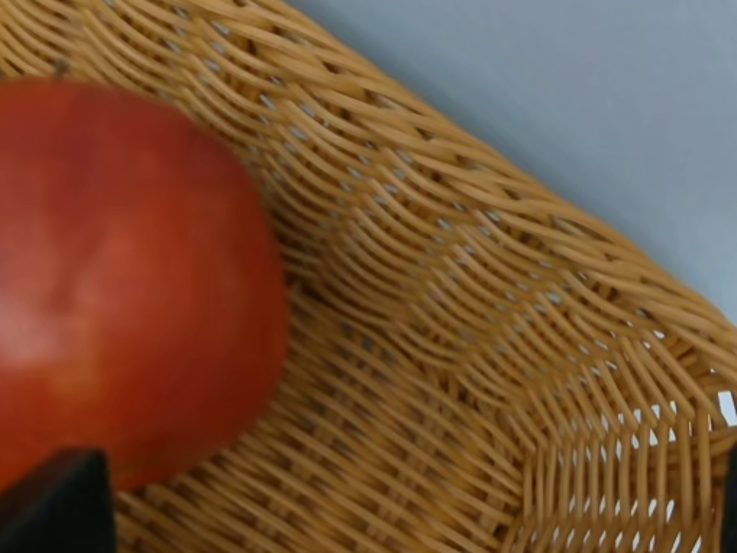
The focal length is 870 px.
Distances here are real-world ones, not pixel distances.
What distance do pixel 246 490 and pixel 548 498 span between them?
7.6 centimetres

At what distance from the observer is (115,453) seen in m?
0.148

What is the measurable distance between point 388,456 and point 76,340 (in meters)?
0.105

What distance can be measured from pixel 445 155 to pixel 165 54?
2.63 inches

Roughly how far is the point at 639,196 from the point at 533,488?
0.080m

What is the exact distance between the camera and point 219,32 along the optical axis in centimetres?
18.8

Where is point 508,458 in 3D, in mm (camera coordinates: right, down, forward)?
(37, 48, 232)

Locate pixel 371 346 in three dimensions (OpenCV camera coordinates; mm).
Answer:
(1, 19, 230)

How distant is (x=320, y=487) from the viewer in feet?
0.718

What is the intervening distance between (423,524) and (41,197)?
0.422 feet

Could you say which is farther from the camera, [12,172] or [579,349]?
[579,349]

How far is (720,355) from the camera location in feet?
0.615

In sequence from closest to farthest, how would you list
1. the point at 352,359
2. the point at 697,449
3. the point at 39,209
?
the point at 39,209 → the point at 697,449 → the point at 352,359

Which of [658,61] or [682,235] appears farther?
[682,235]

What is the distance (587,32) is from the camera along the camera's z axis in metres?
0.175

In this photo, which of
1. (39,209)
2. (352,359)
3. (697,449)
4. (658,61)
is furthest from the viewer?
(352,359)

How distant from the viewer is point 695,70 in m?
0.171

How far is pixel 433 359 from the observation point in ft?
0.749

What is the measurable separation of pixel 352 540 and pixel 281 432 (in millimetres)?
32

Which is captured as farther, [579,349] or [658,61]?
[579,349]

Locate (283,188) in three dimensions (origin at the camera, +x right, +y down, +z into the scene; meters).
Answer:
(-0.021, -0.021, 0.210)

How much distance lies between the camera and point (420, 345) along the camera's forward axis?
22.8cm

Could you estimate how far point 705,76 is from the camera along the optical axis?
171 millimetres
